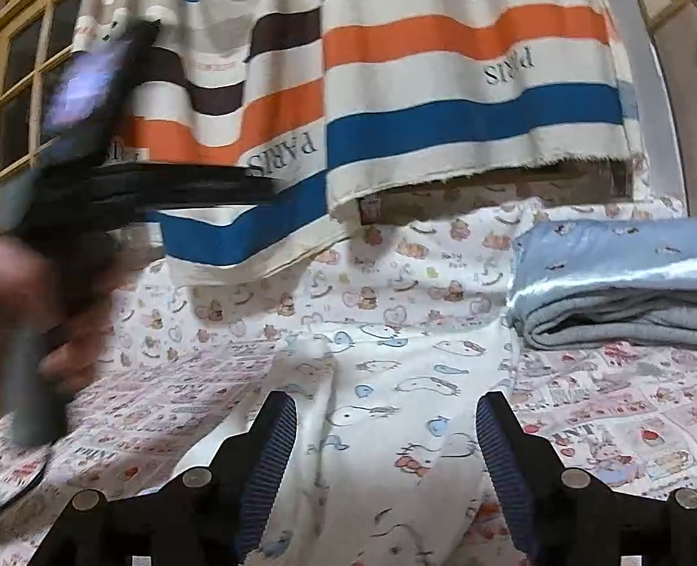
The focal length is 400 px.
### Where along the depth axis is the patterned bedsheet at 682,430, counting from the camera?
17.2 cm.

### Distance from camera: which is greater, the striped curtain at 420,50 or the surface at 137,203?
The striped curtain at 420,50.

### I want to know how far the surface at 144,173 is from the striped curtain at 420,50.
48.3 cm.

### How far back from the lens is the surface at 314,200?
59.7 cm.

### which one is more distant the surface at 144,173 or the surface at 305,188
The surface at 305,188.

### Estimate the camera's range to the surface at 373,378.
34.6 cm.

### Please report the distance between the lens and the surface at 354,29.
48.9 cm.

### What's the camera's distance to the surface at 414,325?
56.4 cm.

